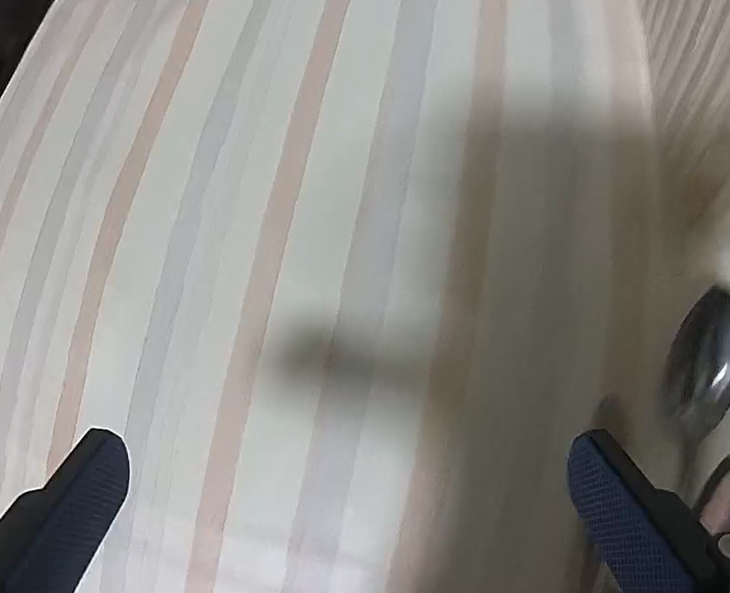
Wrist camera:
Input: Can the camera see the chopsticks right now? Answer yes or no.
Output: No
Input: So which is further, the spoons at column 703, row 366 or point column 303, row 525?
Output: Point column 303, row 525
Input: Estimate the distance from the camera to point column 42, row 8. In m, please.
Output: 0.287 metres
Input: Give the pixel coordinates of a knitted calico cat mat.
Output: I can't find the knitted calico cat mat in this picture.
